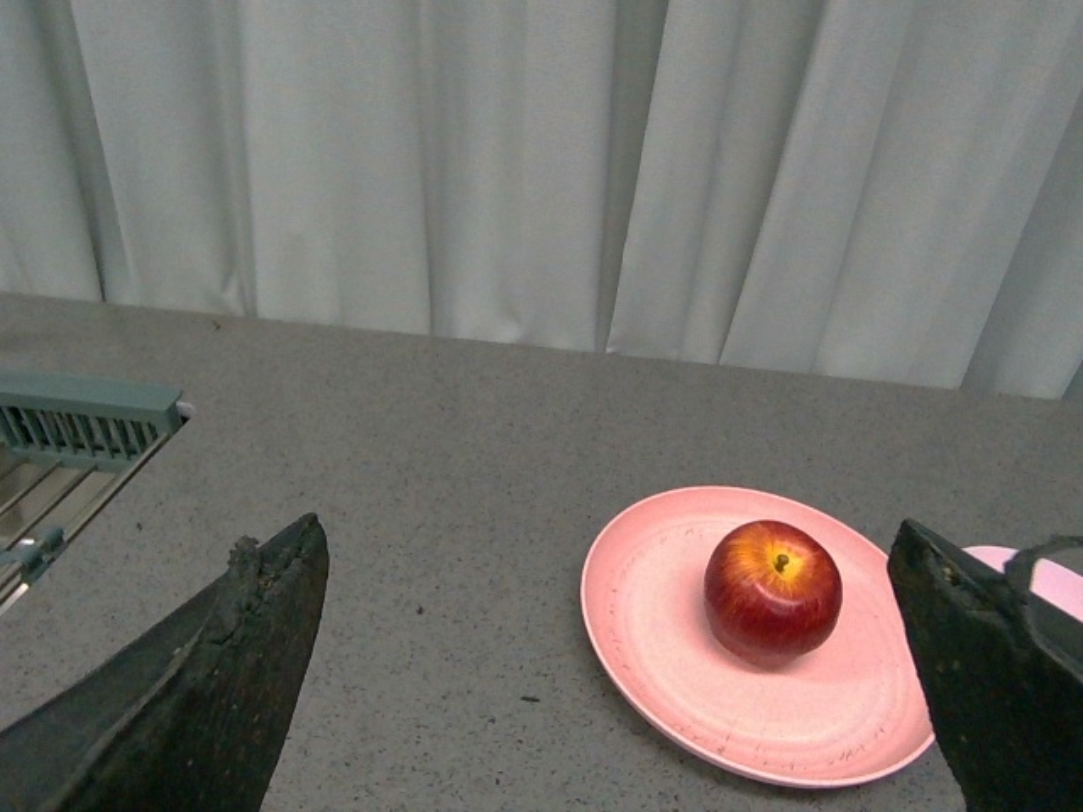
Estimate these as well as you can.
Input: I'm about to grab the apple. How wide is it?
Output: about 7.8 cm
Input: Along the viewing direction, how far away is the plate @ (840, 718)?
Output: about 38.5 cm
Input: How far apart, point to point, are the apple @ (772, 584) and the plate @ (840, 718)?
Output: about 8.7 cm
